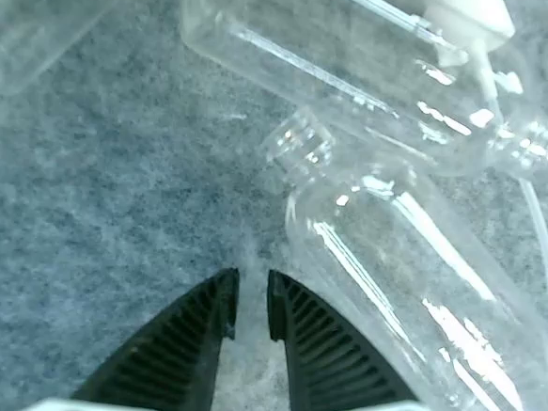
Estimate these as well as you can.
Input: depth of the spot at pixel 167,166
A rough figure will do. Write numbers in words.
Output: one hundred twenty-nine millimetres
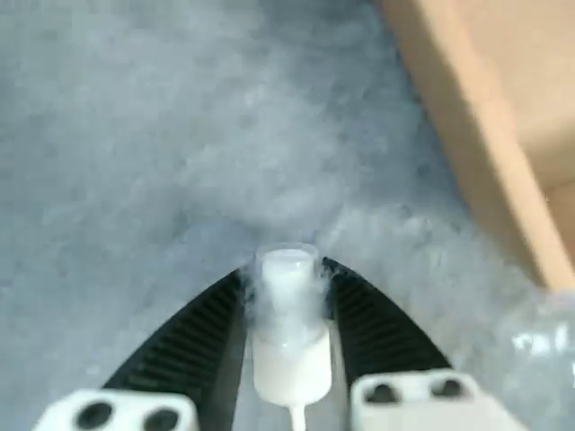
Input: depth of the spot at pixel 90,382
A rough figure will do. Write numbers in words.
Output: one hundred fifty-seven millimetres
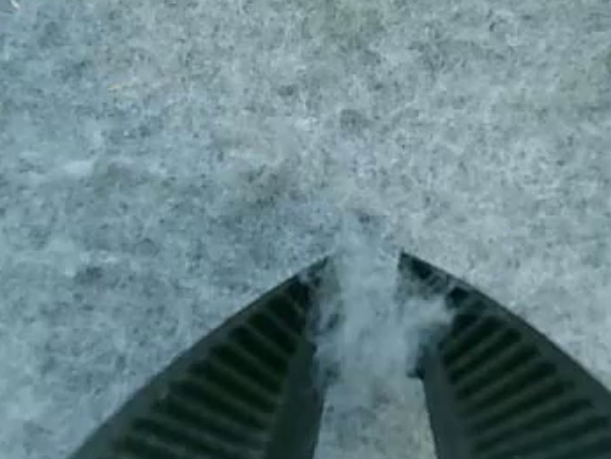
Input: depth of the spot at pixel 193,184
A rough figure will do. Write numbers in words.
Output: one hundred forty-two millimetres
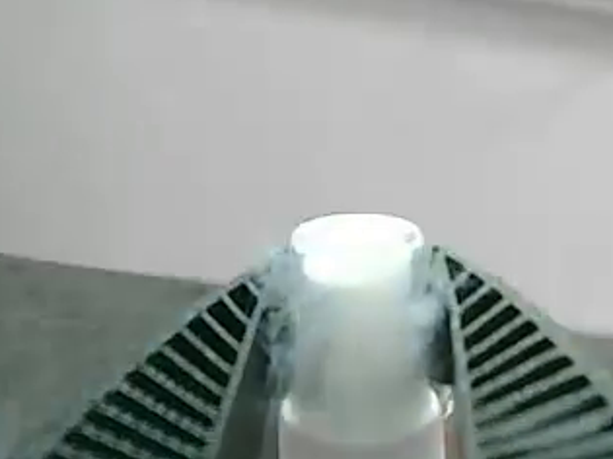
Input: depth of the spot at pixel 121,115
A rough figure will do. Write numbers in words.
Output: five hundred fifty-one millimetres
